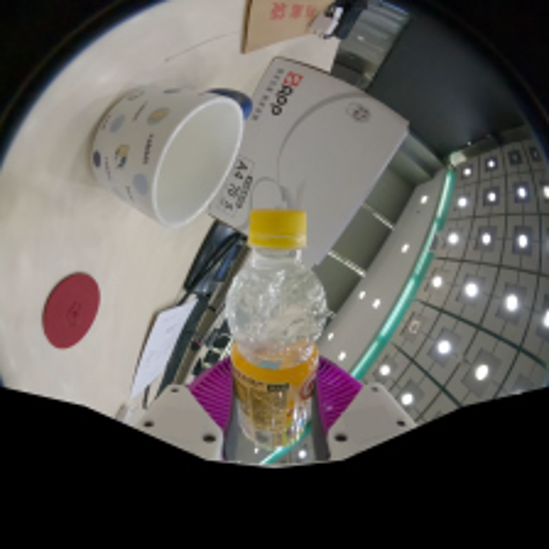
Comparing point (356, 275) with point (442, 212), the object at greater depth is point (356, 275).
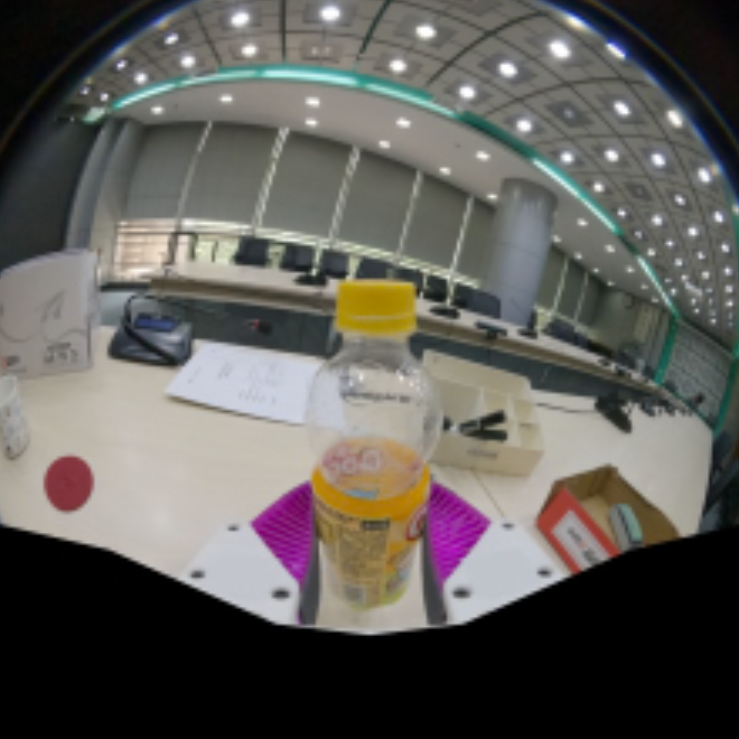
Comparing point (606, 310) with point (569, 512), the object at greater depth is point (606, 310).
